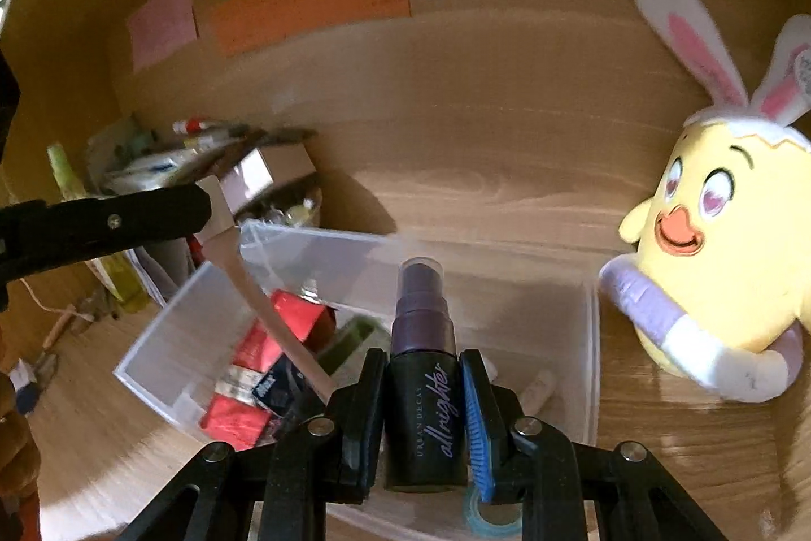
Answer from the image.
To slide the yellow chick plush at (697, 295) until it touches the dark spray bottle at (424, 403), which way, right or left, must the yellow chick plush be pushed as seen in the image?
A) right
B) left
B) left
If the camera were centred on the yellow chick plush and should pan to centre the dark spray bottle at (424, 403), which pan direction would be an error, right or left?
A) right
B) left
A) right
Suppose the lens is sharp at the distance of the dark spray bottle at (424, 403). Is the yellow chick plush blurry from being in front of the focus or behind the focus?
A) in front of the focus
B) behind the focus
B) behind the focus
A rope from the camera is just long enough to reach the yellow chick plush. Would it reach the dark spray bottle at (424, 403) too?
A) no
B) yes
B) yes
